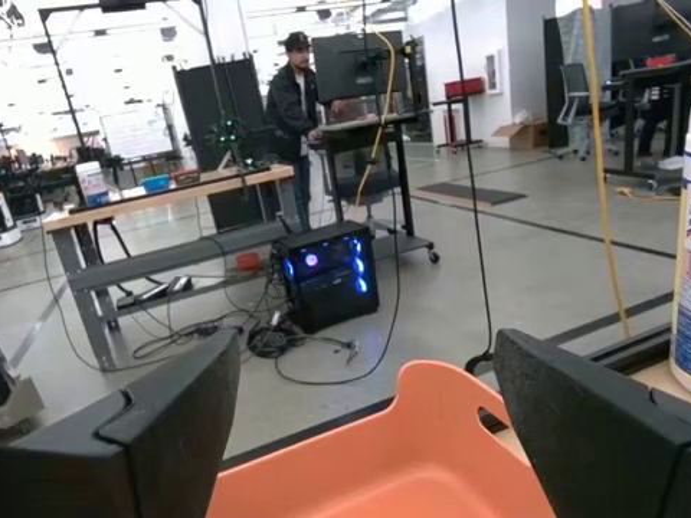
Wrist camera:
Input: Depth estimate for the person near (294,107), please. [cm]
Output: 251.7 centimetres
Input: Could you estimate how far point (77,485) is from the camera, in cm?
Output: 4.7 centimetres
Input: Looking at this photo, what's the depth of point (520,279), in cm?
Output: 222.0 centimetres
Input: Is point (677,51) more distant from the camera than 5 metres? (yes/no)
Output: no
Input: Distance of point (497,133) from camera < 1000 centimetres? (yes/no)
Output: yes
